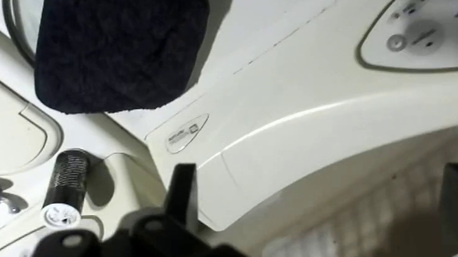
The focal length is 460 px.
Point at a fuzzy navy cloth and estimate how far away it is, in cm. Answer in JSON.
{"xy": [121, 28], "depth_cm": 38.6}
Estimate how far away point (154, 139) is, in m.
0.562
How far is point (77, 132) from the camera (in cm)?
53.3
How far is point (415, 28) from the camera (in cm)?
44.5
